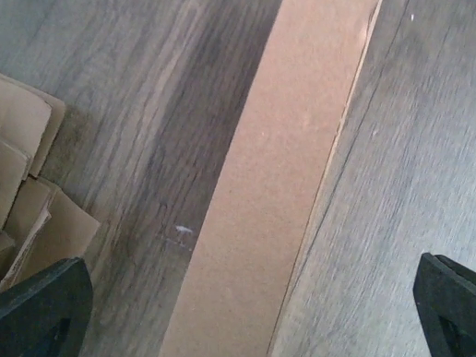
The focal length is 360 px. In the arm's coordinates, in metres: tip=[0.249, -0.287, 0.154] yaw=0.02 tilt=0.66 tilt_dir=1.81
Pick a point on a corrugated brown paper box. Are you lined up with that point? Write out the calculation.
Corrugated brown paper box: at (238, 277)
Where the gripper would land, going straight down: (257, 274)
Gap right in the picture ~ -0.006 m
Gap up in the picture ~ -0.001 m
Picture right, in the arm's axes = (cos(yaw), sin(yaw)) = (cos(0.02), sin(0.02)) = (1.000, 0.020)
Picture up, in the arm's axes = (-sin(yaw), cos(yaw)) = (-0.020, 1.000)
Move = gap right * picture right + gap up * picture up = -0.006 * (1.000, 0.020) + (-0.001) * (-0.020, 1.000) = (-0.006, -0.001) m
New position = tip + move = (0.249, -0.287) + (-0.006, -0.001) = (0.243, -0.288) m
Length of the move = sqrt((-0.006)**2 + (-0.001)**2) = 0.006 m
Lined up (within 0.02 m)? 0.006 < 0.02, so yes
